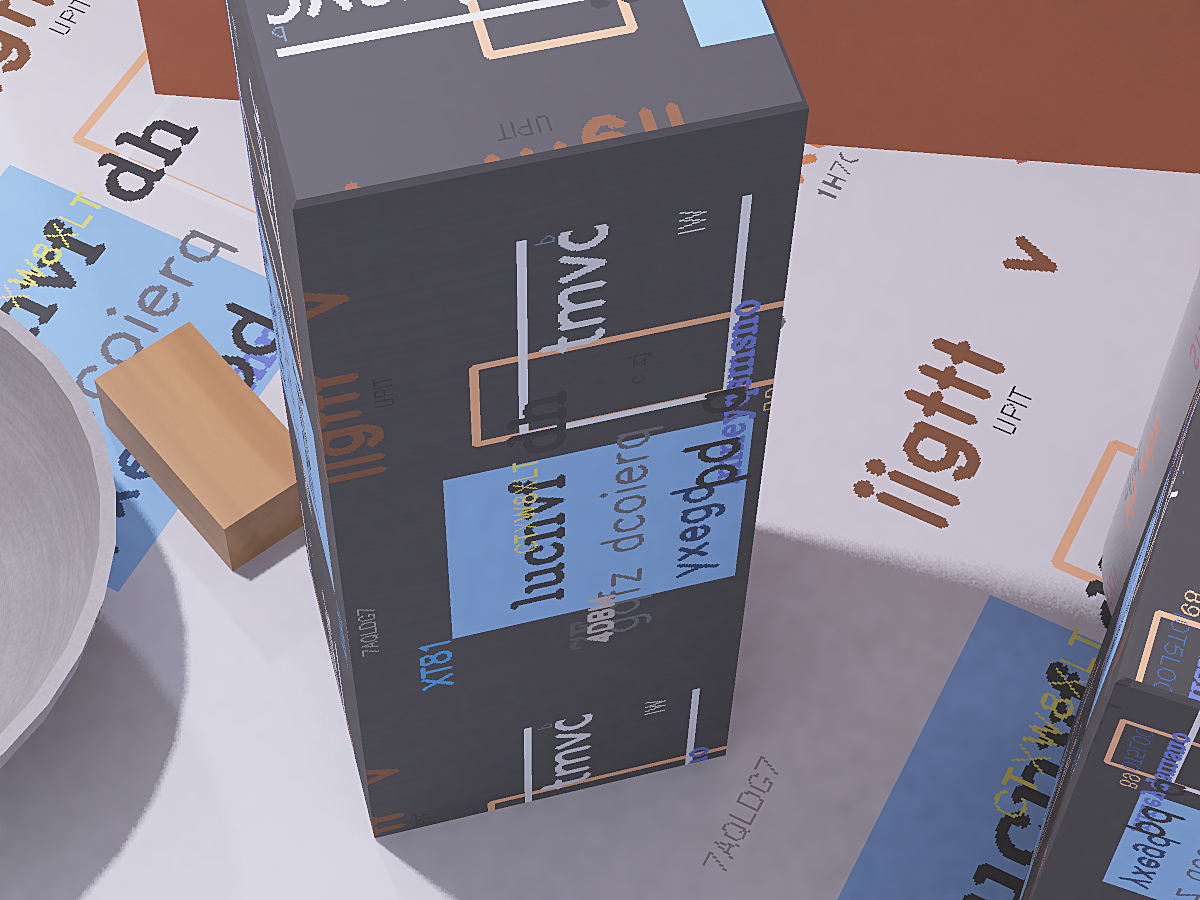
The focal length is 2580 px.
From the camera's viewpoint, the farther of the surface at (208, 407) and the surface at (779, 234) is the surface at (208, 407).
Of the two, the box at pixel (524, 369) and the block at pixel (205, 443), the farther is the block.
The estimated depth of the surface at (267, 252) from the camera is 41.9 centimetres.
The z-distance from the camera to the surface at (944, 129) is 58.0 centimetres.
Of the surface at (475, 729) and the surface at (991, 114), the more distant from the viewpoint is the surface at (991, 114).
